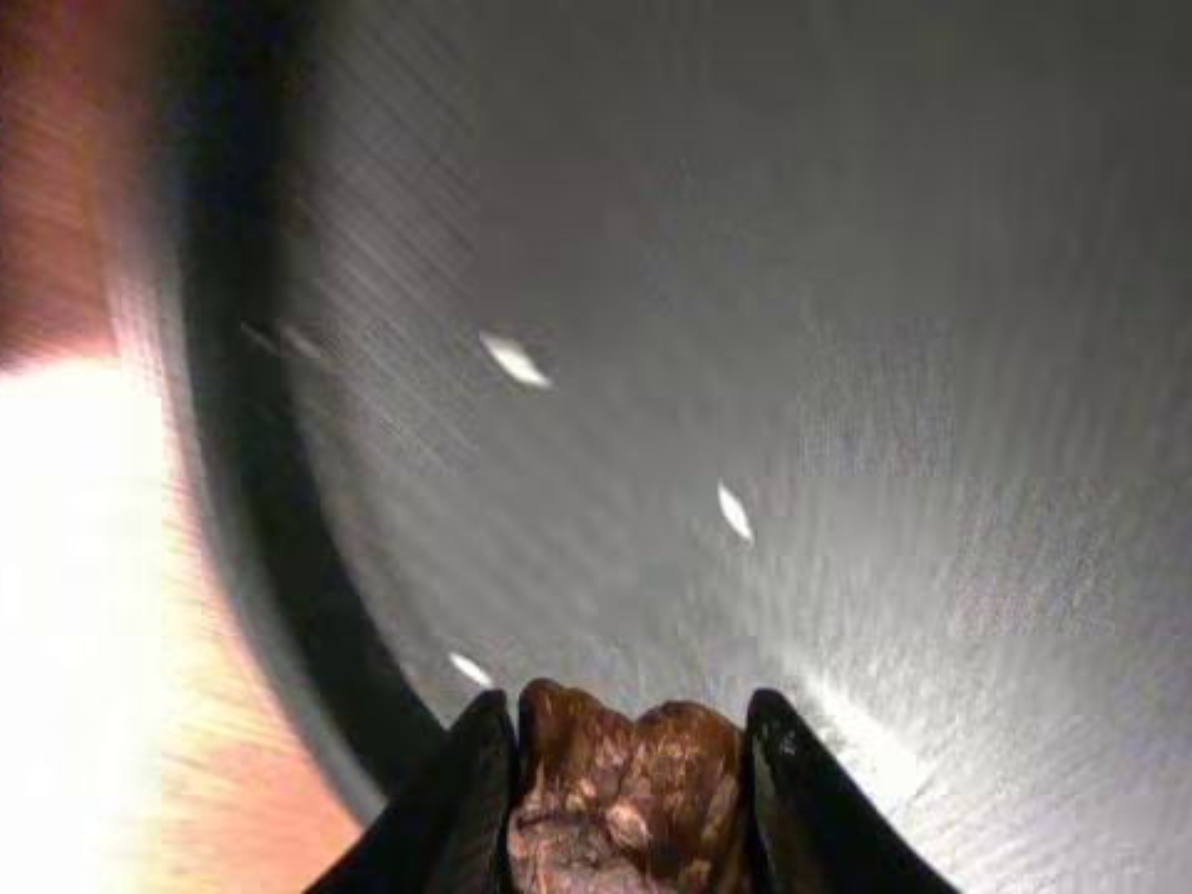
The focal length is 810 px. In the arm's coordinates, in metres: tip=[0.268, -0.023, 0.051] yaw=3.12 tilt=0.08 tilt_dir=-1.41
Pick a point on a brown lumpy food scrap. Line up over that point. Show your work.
Brown lumpy food scrap: at (634, 803)
Spot straight below the gripper: (631, 734)
Offset right in the picture: about 0.000 m
Offset up in the picture: about 0.004 m
Picture right, in the arm's axes = (cos(yaw), sin(yaw)) = (cos(3.12), sin(3.12)) = (-1.000, 0.022)
Picture up, in the arm's axes = (-sin(yaw), cos(yaw)) = (-0.022, -1.000)
Move = offset right * picture right + offset up * picture up = 0.000 * (-1.000, 0.022) + 0.004 * (-0.022, -1.000) = (0.000, -0.004) m
Goal = tip + move = (0.268, -0.023) + (0.000, -0.004) = (0.268, -0.027) m
Distance to move = sqrt(0.000^2 + (-0.004)^2) = 0.004 m
Lined up before the move (within 0.02 m)? 0.004 < 0.02, so yes
